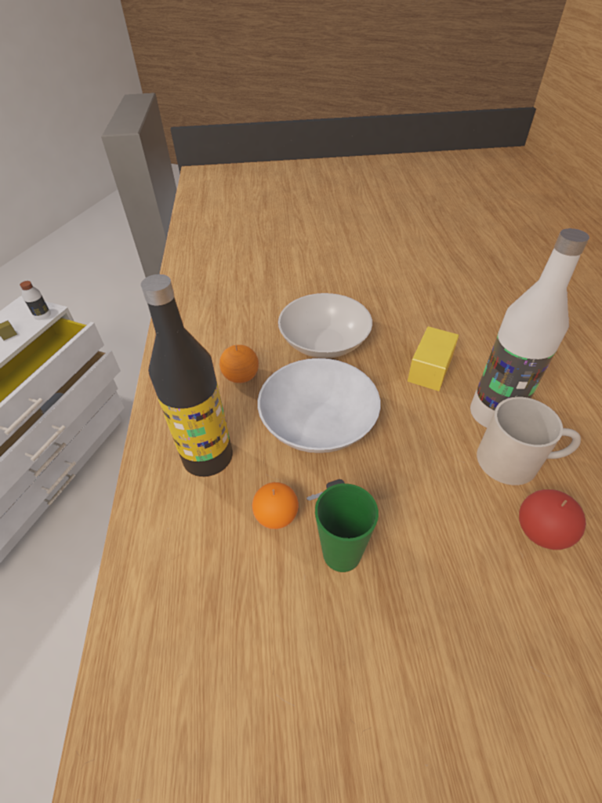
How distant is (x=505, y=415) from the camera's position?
0.655m

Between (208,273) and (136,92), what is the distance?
2.914 meters

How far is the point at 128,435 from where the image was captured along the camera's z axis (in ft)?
2.350

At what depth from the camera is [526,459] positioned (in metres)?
0.596

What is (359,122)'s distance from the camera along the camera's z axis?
1372 mm

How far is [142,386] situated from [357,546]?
0.478 metres

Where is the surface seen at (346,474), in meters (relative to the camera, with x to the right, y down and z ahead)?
(0.066, 0.104, 0.661)

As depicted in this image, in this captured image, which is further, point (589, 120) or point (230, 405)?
point (589, 120)

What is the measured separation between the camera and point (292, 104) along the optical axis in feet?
9.327

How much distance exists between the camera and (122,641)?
0.519m

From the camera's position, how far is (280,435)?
2.230 ft

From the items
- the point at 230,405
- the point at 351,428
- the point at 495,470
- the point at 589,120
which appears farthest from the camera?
the point at 589,120

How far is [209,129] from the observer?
1.349 m

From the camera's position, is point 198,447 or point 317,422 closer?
point 198,447

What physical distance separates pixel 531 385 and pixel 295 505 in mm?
364

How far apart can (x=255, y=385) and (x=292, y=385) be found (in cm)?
7.3

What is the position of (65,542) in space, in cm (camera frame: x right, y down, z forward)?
(-74.4, 44.4, 145.0)
